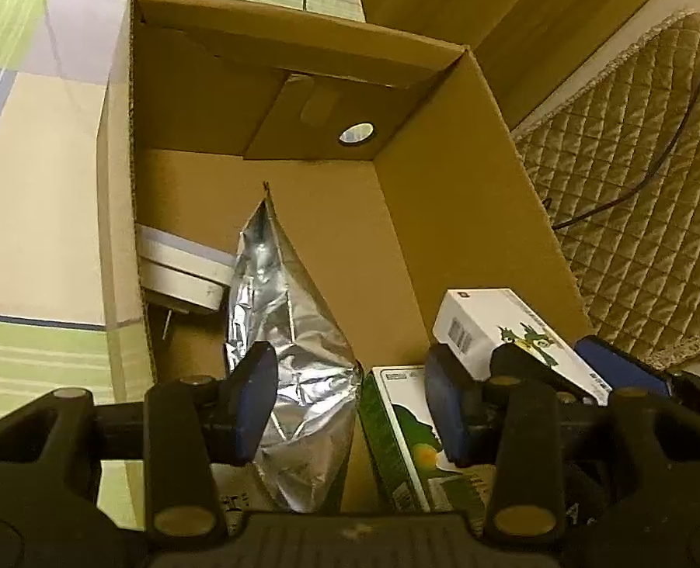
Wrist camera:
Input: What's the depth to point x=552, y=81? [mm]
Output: ~817 mm
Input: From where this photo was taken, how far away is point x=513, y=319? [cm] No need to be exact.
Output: ~24 cm
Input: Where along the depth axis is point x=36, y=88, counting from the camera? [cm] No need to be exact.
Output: ~31 cm
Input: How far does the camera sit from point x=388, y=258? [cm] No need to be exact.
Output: ~39 cm
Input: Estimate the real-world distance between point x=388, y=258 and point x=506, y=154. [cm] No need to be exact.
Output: ~12 cm
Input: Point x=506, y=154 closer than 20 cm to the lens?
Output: no
